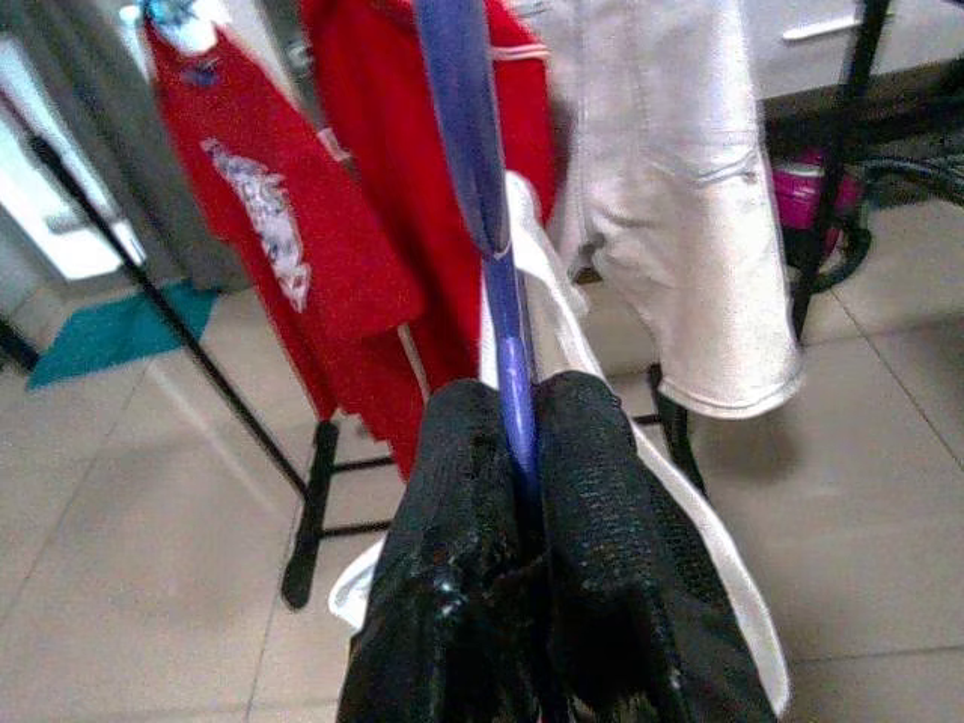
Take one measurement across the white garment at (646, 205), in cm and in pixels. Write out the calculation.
True size ≈ 21.1 cm
Edge pixels: (552, 222), (769, 184)
Apparent size = sqrt((769 - 552)^2 + (222 - 184)^2) = 220 px
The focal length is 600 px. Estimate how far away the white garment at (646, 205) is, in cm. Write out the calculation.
Depth = focal length * true size / apparent size = 600 * 21.1 / 220 = 57.5 cm
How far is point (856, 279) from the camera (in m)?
1.168
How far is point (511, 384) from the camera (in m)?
0.082
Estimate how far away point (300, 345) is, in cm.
85.8
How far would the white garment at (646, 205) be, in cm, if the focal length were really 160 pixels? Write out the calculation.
Depth = focal length * true size / apparent size = 160 * 21.1 / 220 = 15.3 cm
